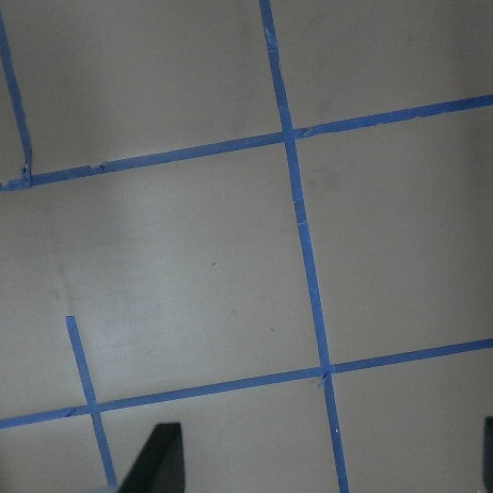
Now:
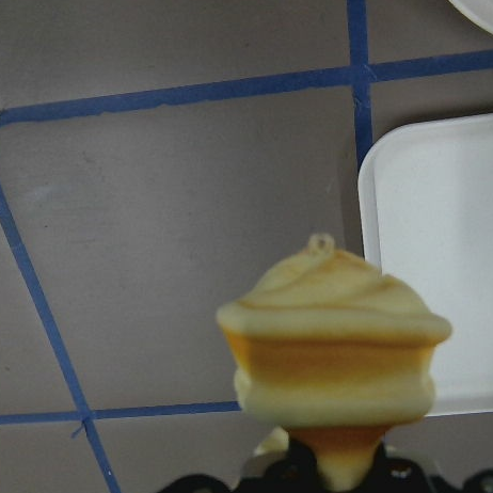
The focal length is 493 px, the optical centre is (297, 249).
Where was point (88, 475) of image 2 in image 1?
[317, 435]
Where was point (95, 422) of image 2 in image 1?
[333, 376]
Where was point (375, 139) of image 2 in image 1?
out of view
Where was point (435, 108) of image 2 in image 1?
out of view
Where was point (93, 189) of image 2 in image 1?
[363, 176]
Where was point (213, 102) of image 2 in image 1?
[448, 114]
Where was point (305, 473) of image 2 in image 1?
on the gripper
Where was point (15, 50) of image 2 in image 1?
[329, 88]
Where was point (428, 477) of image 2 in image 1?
on the gripper
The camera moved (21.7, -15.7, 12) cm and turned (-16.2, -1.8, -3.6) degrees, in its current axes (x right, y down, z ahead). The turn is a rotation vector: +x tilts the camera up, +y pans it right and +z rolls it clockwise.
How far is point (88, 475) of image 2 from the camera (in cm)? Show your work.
Same point in image 1: (317, 435)
Lens distortion: small
Corrected for the turn = (317, 435) rotated by (16.2, 1.8, 3.6) degrees = (324, 289)
Disparity in x = 324 - 88 = 236 px
Pixels from centre = 324 - 297 = 27 px
Depth = (focal length · move right - pixels from centre · move ahead) / disparity = (493 · 21.7 - 27 · 12) / 236 = (10698.1 - 324) / 236 = 10374.1 / 236 = 44.0 cm
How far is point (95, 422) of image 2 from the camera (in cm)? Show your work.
Same point in image 1: (333, 376)
Lens distortion: small
Corrected for the turn = (333, 376) rotated by (16.2, 1.8, 3.6) degrees = (344, 237)
Disparity in x = 344 - 95 = 249 px
Pixels from centre = 344 - 297 = 47 px
Depth = (focal length · move right - pixels from centre · move ahead) / disparity = (493 · 21.7 - 47 · 12) / 249 = (10698.1 - 564) / 249 = 10134.1 / 249 = 40.7 cm
